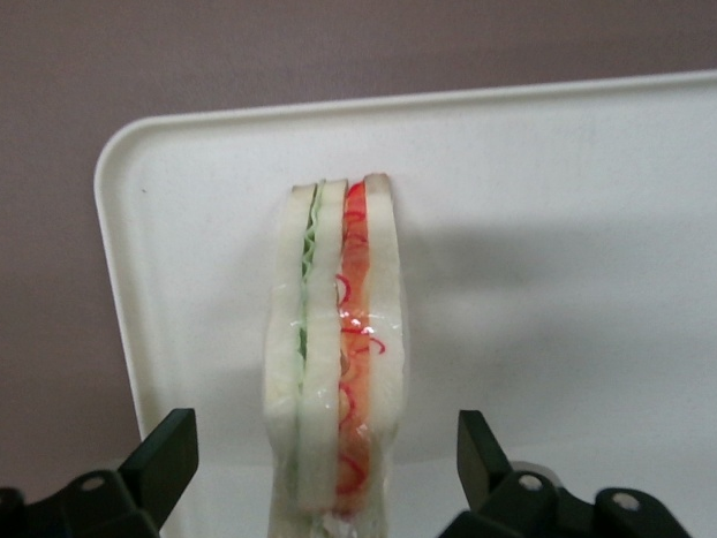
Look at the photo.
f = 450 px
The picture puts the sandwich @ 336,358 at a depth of fourteen centimetres.
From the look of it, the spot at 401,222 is twenty-one centimetres from the camera.
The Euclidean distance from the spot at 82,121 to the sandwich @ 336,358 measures eighteen centimetres.
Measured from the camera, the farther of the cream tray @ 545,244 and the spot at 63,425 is the spot at 63,425.
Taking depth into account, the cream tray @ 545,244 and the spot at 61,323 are twenty-five centimetres apart.
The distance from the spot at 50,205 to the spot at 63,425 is twelve centimetres.
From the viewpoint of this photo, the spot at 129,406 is twenty-four centimetres away.
